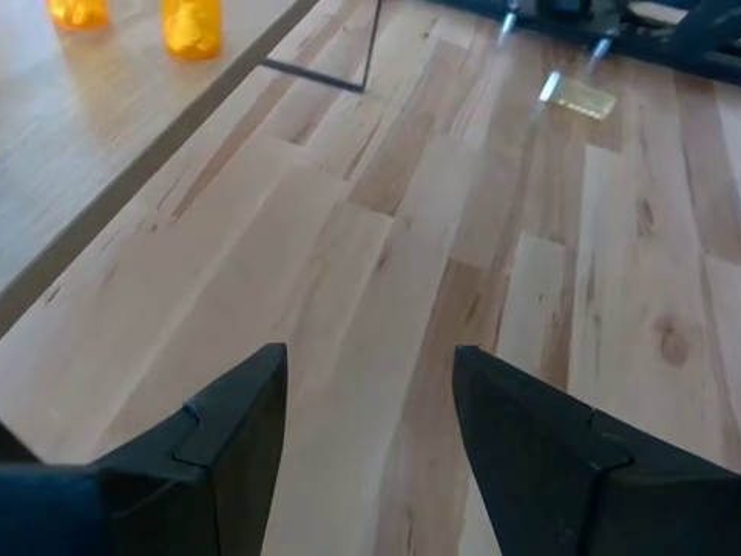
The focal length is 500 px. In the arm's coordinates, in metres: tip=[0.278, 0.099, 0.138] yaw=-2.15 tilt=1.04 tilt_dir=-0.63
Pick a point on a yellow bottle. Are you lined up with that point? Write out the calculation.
Yellow bottle: at (195, 23)
Going straight down, the gripper lands at: (322, 542)
Gap right in the picture ≈ -0.065 m
Gap up in the picture ≈ 0.141 m
Picture right, in the arm's axes = (cos(yaw), sin(yaw)) = (cos(-2.15), sin(-2.15)) = (-0.547, -0.837)
Picture up, in the arm's axes = (-sin(yaw), cos(yaw)) = (0.837, -0.547)
Move = gap right · picture right + gap up · picture up = -0.065 · (-0.547, -0.837) + 0.141 · (0.837, -0.547) = (0.154, -0.023) m
Goal = tip + move = (0.278, 0.099) + (0.154, -0.023) = (0.432, 0.076) m
Length of the move = √(0.154² + (-0.023)²) = 0.156 m
Lined up (within 0.02 m)? 0.156 ≥ 0.02, so no
